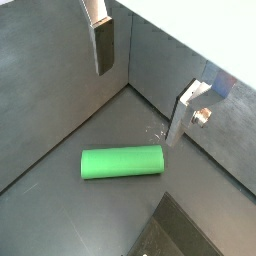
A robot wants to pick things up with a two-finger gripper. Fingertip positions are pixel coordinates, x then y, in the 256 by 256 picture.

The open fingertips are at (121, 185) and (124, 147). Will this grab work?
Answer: Yes

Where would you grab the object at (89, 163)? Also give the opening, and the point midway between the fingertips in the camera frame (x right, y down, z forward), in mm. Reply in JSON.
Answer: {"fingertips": [[120, 192], [123, 141]], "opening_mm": 82, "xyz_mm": [-5, 52, 304]}

